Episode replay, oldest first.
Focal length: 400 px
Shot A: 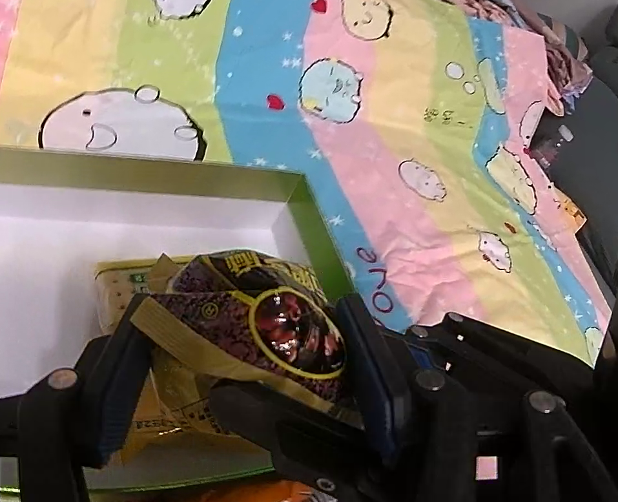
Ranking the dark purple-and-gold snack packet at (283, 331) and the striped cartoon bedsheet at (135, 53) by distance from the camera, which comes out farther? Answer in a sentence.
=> The farther one is the striped cartoon bedsheet.
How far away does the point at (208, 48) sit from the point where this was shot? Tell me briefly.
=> Maybe 411mm.
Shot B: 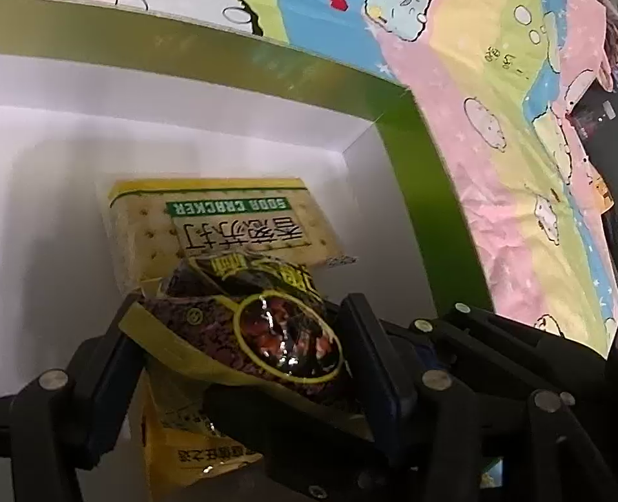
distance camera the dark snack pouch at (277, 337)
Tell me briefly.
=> About 91mm from the camera.
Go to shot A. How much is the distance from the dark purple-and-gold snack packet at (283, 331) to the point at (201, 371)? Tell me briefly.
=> About 22mm apart.
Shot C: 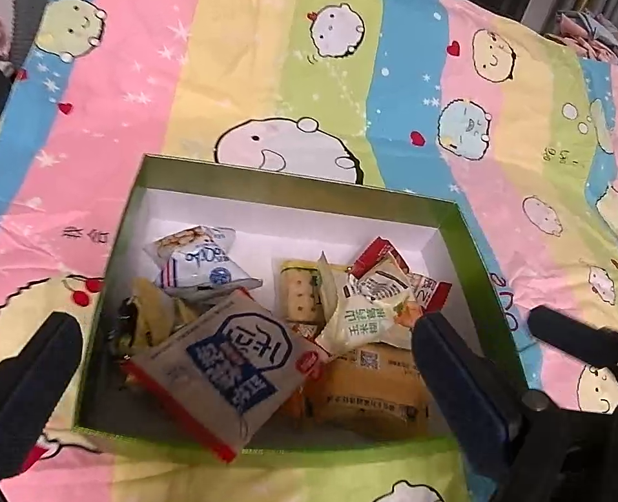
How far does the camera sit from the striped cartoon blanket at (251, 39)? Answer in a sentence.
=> Its depth is about 416mm.
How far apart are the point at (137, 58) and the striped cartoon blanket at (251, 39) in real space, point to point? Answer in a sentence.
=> It's about 137mm.
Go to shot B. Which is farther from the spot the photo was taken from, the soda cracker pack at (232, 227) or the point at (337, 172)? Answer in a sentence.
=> The point at (337, 172) is deeper.
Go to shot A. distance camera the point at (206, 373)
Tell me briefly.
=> 90mm.
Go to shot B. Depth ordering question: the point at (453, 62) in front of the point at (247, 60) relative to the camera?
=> No
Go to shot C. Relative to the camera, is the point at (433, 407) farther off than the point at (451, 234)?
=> No
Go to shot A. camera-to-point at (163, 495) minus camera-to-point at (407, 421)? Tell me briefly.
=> 79mm farther.
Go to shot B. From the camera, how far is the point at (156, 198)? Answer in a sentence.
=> Its depth is about 156mm.
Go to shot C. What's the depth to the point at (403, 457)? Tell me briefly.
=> 250mm or so.
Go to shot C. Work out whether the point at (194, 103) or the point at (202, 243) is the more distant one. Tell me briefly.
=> Looks like the point at (194, 103).
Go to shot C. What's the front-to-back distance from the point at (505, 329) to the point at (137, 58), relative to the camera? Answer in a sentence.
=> The point at (137, 58) is farther by 117mm.
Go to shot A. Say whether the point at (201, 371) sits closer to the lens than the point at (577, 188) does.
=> Yes
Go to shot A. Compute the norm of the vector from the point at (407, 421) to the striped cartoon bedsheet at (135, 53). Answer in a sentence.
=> It's about 435mm.
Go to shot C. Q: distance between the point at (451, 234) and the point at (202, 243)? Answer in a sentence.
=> It's about 219mm.
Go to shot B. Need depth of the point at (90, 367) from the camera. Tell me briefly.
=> About 78mm from the camera.
